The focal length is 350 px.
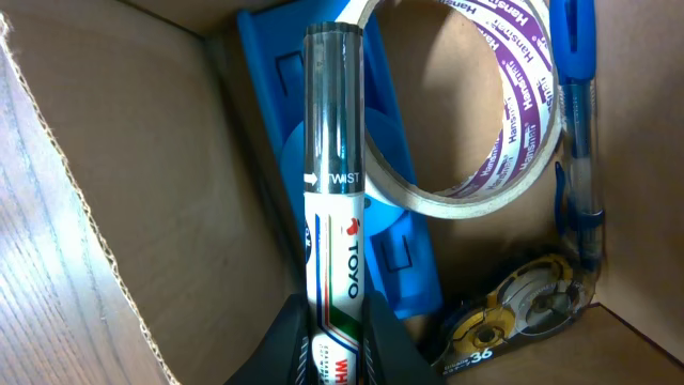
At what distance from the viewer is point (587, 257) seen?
14.7cm

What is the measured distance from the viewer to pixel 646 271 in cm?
12.5

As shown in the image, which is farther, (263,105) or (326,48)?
(263,105)

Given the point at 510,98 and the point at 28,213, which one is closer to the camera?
the point at 510,98

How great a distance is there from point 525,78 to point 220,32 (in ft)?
0.412

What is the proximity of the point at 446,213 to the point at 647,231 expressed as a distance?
71 millimetres

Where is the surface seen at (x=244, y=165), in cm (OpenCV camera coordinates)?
(-4.1, -1.1, 15.1)

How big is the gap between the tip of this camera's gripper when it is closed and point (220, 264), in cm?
4.1

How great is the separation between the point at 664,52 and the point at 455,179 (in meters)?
0.080

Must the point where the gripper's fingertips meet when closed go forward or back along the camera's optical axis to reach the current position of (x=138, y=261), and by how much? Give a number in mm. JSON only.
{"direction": "back", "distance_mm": 18}

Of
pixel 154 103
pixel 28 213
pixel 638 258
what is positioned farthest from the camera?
pixel 28 213

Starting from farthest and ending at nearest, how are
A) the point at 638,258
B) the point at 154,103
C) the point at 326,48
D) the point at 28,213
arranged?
the point at 28,213 → the point at 638,258 → the point at 154,103 → the point at 326,48

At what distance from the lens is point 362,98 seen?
0.268ft

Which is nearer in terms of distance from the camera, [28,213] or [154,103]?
[154,103]

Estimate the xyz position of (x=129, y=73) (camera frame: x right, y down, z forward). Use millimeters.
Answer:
(-57, -32, 94)

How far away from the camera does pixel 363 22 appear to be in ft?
0.338

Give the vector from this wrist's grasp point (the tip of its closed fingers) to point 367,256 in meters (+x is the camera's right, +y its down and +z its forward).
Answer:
(0.012, -0.007, 0.052)

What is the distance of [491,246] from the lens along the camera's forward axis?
16.1 centimetres

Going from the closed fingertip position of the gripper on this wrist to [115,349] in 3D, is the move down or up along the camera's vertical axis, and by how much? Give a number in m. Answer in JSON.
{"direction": "down", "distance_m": 0.055}

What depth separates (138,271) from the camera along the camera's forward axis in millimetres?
76

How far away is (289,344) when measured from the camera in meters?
0.066

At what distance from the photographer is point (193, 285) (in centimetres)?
9.3

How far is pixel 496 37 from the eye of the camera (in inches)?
5.41

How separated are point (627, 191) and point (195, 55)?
169 millimetres

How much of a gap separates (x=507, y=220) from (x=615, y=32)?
0.082 metres

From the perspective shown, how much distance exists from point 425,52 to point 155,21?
0.103 meters

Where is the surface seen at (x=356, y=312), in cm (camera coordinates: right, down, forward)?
(0.4, 2.9, 8.3)
